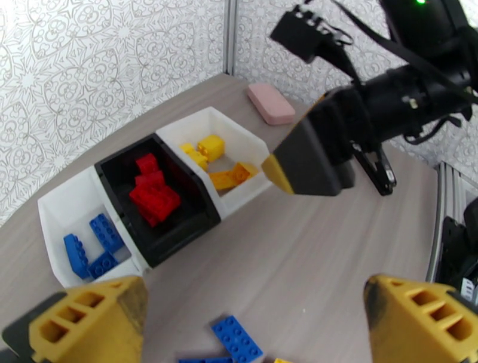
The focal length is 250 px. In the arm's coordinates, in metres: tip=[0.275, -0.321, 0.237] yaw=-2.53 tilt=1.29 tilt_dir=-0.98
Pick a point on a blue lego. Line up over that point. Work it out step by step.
Blue lego: pixel (241, 347)
Going straight down, the gripper lands at: (240, 346)
Offset right in the image: about 0.002 m
Offset up in the image: about -0.001 m
Image right, in the arm's axes = (cos(yaw), sin(yaw)) = (cos(-2.53), sin(-2.53)) = (-0.819, -0.574)
Image up, in the arm's axes = (-sin(yaw), cos(yaw)) = (0.574, -0.819)
Move = offset right * image right + offset up * image up = 0.002 * (-0.819, -0.574) + (-0.001) * (0.574, -0.819) = (-0.002, 0.000) m
Goal = tip + move = (0.275, -0.321) + (-0.002, 0.000) = (0.273, -0.321) m
Distance to move = sqrt((-0.002)^2 + 0.000^2) = 0.002 m
Lined up already (within 0.02 m)? 0.002 < 0.02, so yes
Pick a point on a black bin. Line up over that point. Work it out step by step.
Black bin: pixel (196, 216)
Going straight down, the gripper lands at: (240, 346)
Offset right in the image: about -0.061 m
Offset up in the image: about 0.165 m
Image right, in the arm's axes = (cos(yaw), sin(yaw)) = (cos(-2.53), sin(-2.53)) = (-0.819, -0.574)
Image up, in the arm's axes = (-sin(yaw), cos(yaw)) = (0.574, -0.819)
Move = offset right * image right + offset up * image up = -0.061 * (-0.819, -0.574) + 0.165 * (0.574, -0.819) = (0.145, -0.100) m
Goal = tip + move = (0.275, -0.321) + (0.145, -0.100) = (0.420, -0.421) m
Distance to move = sqrt(0.145^2 + (-0.100)^2) = 0.176 m
Lined up already (within 0.02 m)? 0.176 >= 0.02, so no
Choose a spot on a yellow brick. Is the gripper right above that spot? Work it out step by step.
Yellow brick: pixel (211, 146)
Going straight down, the gripper lands at: (240, 346)
Offset right in the image: about -0.058 m
Offset up in the image: about 0.322 m
Image right, in the arm's axes = (cos(yaw), sin(yaw)) = (cos(-2.53), sin(-2.53)) = (-0.819, -0.574)
Image up, in the arm's axes = (-sin(yaw), cos(yaw)) = (0.574, -0.819)
Move = offset right * image right + offset up * image up = -0.058 * (-0.819, -0.574) + 0.322 * (0.574, -0.819) = (0.232, -0.230) m
Goal = tip + move = (0.275, -0.321) + (0.232, -0.230) = (0.507, -0.551) m
Distance to move = sqrt(0.232^2 + (-0.230)^2) = 0.327 m
Lined up (within 0.02 m)? 0.327 >= 0.02, so no
